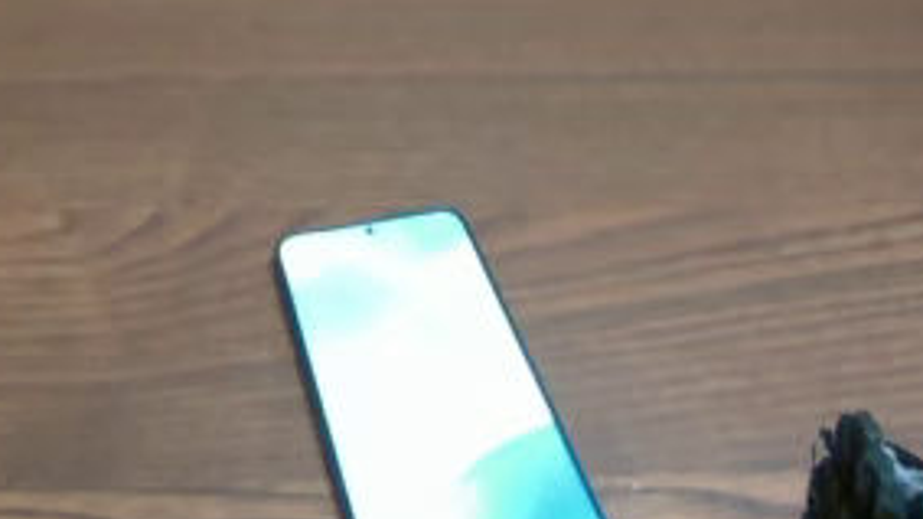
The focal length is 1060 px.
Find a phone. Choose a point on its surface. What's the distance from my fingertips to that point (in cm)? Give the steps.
Where the fingertips would meet: at (312, 485), depth: about 9.5 cm
Phone: at (445, 425), depth: about 34.0 cm
Ahead = object depth - fingertip depth = 34.0 - 9.5 = 24.5 cm
Right of the fingertips: about 4.0 cm
Down from the fingertips: about 6.7 cm
Distance = sqrt(ahead^2 + right^2 + down^2) = sqrt(24.5^2 + 4.0^2 + 6.7^2) = 25.7 cm
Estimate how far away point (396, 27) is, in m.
0.522
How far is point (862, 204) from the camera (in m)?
0.434
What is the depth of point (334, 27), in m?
0.521
